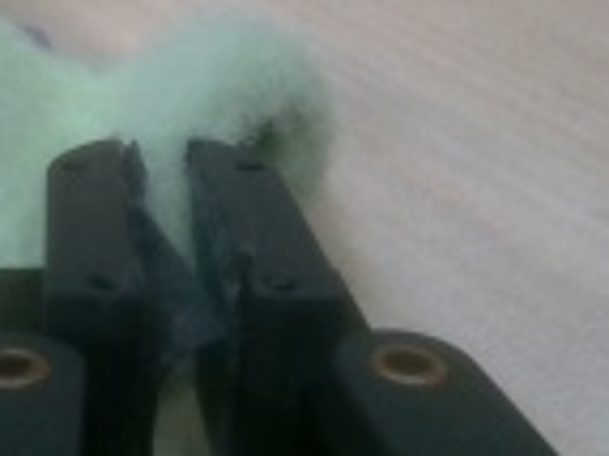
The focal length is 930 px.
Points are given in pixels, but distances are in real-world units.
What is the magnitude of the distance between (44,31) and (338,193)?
0.217 ft

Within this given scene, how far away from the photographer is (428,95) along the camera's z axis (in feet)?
0.496

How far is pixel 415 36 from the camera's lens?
15.6 cm

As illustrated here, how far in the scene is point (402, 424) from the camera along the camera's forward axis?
68 millimetres

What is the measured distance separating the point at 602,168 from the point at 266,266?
0.075 metres

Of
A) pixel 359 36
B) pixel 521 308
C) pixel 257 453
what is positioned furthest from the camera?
pixel 359 36

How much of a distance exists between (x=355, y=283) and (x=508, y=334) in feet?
0.068

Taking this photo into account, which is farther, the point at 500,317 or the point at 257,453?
the point at 500,317

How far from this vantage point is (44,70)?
5.61 inches

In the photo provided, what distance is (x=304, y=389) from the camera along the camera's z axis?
0.080 m

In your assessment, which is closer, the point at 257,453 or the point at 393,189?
the point at 257,453

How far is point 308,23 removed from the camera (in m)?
0.160

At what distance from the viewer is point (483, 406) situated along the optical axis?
0.234ft

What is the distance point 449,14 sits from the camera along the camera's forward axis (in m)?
0.157

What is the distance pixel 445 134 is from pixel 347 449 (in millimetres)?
84

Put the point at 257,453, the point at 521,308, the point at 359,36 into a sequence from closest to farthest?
the point at 257,453 < the point at 521,308 < the point at 359,36

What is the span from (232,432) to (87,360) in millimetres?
14

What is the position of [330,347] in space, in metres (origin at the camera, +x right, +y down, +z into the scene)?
(0.002, 0.010, 0.079)

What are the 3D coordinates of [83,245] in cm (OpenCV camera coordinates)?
(-2.0, 0.2, 8.4)

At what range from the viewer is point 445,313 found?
13.6 centimetres

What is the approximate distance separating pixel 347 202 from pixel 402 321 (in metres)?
0.019

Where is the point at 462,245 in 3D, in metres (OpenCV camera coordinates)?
(0.021, 0.002, 0.140)
